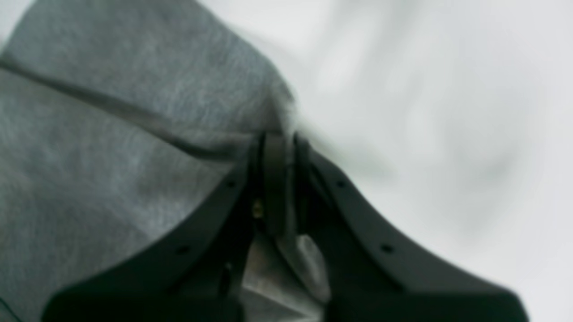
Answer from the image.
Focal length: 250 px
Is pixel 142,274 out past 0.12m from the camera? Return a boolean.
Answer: False
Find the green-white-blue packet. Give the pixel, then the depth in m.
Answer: I can't find the green-white-blue packet in this picture.
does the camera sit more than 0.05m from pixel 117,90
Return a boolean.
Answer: True
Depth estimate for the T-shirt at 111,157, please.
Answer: I'd estimate 0.127m.
